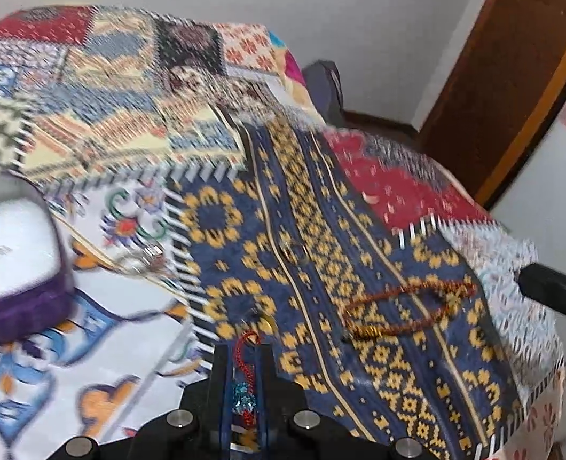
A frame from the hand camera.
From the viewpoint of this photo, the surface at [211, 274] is 19.0 cm away.
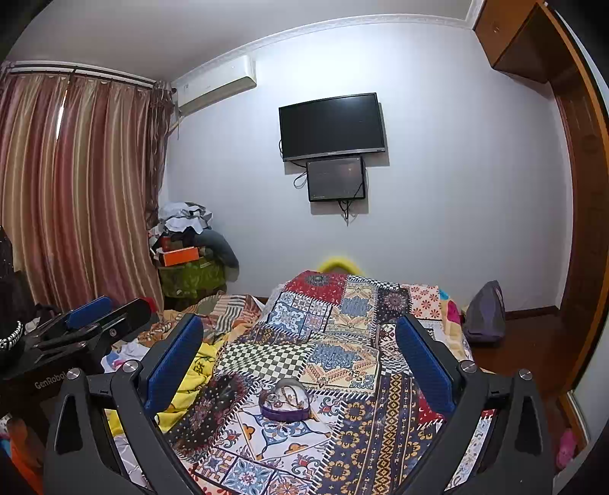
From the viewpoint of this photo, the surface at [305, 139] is 151.8 cm away.
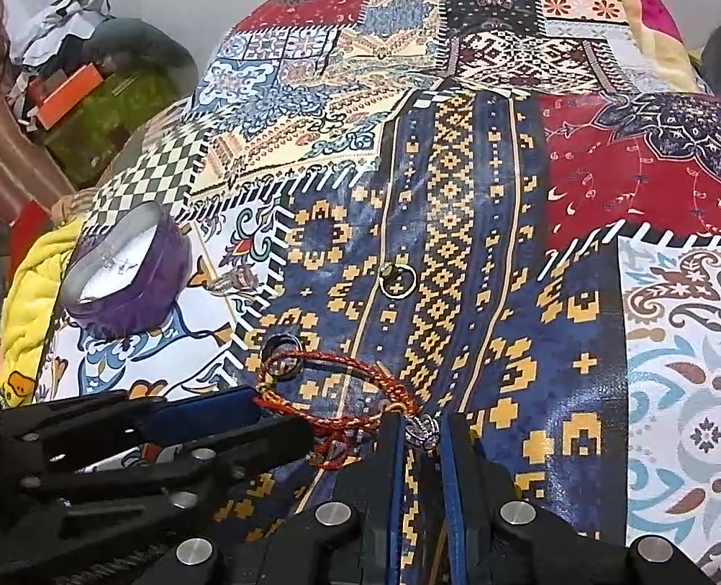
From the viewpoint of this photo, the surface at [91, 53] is 125.3 cm away.
